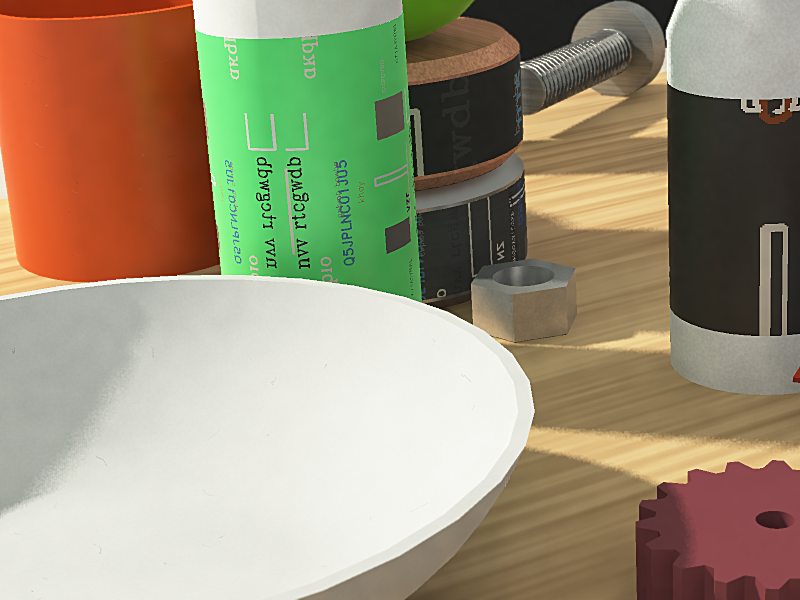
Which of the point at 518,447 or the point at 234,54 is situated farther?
the point at 234,54

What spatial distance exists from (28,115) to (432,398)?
20.6cm

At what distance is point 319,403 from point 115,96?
6.33 inches

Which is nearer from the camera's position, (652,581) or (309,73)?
(652,581)

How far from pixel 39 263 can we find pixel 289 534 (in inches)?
8.27

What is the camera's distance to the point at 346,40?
1.241ft

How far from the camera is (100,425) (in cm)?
37.6

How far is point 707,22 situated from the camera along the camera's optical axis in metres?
0.376

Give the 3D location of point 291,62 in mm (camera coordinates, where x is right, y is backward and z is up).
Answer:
(-24, -377, 54)

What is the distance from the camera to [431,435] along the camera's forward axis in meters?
0.340

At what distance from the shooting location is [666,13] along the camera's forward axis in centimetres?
96.5

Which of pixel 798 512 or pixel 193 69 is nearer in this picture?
pixel 798 512

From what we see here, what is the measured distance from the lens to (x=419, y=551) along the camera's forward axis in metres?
0.261

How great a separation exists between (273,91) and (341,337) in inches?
2.30

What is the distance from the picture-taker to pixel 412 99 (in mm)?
442

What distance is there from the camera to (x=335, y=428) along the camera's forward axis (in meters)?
0.361

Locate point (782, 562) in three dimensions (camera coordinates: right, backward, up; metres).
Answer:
(0.066, -0.288, -0.045)
